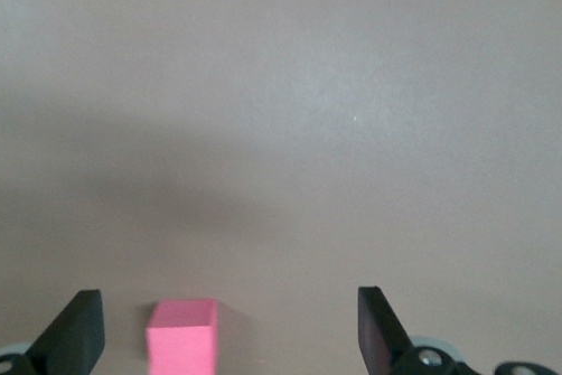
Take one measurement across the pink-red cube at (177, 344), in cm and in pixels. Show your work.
Real size ≈ 6.4 cm
Endpoints: (147, 345), (216, 343)
Apparent size = sqrt((216 - 147)^2 + (345 - 343)^2) = 69 px
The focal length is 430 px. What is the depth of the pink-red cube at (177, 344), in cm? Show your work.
Distance = focal length * real size / apparent size = 430 * 6.4 / 69 = 39.9 cm
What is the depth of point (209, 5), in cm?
43.9
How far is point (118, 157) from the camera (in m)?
0.447
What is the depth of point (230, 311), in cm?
45.7
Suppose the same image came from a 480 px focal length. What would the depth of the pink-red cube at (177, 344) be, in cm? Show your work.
Distance = focal length * real size / apparent size = 480 * 6.4 / 69 = 44.5 cm
